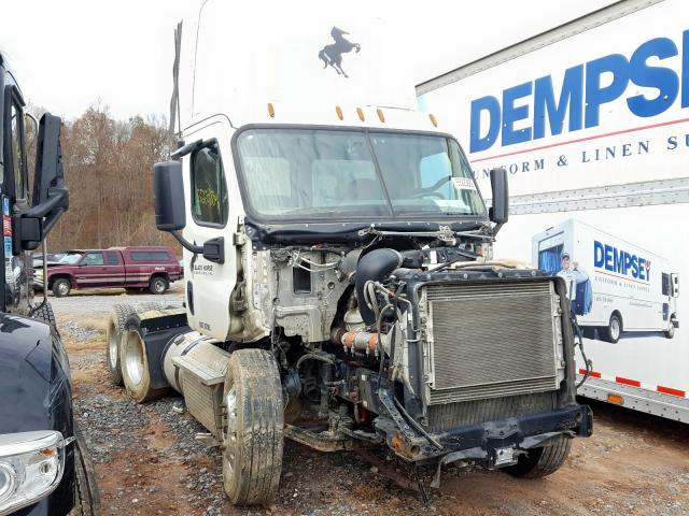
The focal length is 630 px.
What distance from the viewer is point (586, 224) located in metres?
6.02

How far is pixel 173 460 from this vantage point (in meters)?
5.27

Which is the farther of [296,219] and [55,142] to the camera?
[296,219]

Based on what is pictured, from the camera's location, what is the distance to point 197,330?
574 centimetres

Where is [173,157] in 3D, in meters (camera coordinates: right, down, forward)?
(-1.58, -0.93, 5.80)

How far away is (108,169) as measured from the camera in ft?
167

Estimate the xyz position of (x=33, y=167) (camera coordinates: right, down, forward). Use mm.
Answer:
(-1934, -566, 3910)

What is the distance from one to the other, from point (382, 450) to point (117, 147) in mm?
51229

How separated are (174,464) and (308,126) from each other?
117 inches

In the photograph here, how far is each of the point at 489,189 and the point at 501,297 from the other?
3553 mm

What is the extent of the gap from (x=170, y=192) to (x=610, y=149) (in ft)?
12.8

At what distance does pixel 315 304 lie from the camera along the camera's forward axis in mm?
4629

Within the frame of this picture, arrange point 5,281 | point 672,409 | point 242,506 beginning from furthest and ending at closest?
point 672,409 > point 242,506 > point 5,281

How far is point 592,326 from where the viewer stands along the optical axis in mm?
6055

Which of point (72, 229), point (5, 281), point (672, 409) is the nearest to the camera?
point (5, 281)

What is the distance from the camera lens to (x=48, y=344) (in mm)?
2703

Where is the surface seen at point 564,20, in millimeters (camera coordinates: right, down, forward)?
(2139, -2306, 6102)

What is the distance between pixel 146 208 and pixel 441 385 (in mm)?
51222

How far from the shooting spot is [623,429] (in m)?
6.25

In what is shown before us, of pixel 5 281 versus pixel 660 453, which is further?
pixel 660 453

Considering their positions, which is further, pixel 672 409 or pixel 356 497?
pixel 672 409

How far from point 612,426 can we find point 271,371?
12.9 ft

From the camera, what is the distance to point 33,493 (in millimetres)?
2066
